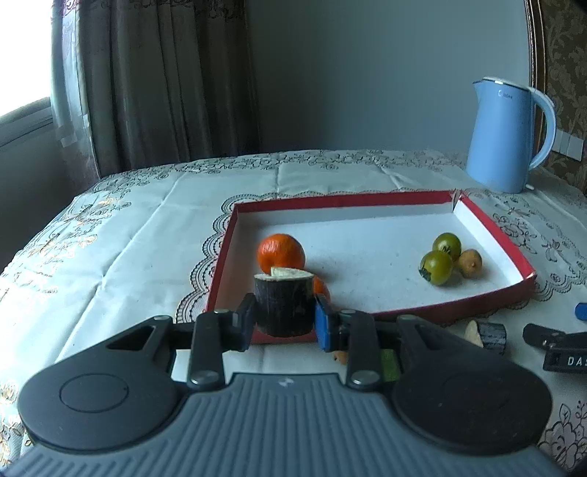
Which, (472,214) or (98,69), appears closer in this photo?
(472,214)

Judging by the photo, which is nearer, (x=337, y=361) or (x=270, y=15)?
(x=337, y=361)

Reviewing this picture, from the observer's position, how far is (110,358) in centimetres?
6.0

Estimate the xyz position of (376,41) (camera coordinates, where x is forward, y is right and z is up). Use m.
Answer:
(0.884, 0.370, 0.793)

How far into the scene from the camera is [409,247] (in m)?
0.292

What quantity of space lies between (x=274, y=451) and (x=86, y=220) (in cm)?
52.3

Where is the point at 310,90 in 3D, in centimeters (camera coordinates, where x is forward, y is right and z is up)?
(108.9, 10.2, 62.8)

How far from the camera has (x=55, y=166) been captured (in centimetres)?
58.1

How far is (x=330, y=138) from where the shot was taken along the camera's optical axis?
3.839ft

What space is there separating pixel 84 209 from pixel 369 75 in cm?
110.3

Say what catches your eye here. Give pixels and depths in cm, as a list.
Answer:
- red box (404, 200): 34.1 cm
- tan fruit (470, 262): 23.0 cm

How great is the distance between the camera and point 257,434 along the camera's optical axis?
0.043 m

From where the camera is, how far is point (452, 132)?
0.955 metres

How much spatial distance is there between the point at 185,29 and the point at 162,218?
2.541ft

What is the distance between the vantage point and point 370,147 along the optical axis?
113.0 cm

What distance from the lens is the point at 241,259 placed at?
0.953 ft

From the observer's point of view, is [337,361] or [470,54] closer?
[337,361]

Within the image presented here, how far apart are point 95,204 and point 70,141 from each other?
0.317 meters
